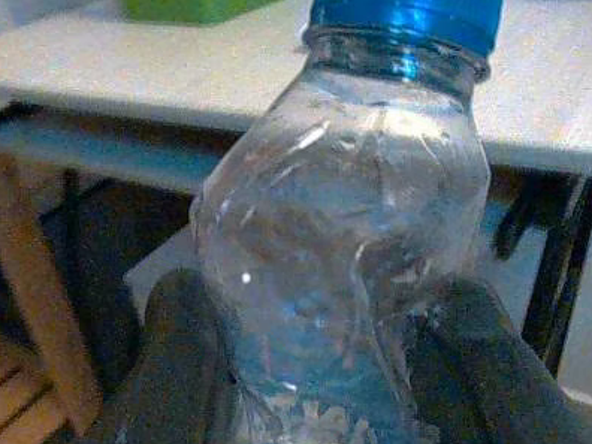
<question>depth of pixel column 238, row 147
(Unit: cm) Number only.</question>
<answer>9.1</answer>
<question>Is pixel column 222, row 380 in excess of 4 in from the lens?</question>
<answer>No.</answer>
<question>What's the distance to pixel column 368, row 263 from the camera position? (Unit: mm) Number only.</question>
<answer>80</answer>
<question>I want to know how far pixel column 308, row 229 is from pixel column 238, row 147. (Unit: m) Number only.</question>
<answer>0.019</answer>
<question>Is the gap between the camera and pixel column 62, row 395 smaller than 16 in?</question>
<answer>No.</answer>
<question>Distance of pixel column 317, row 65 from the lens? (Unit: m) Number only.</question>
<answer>0.087</answer>
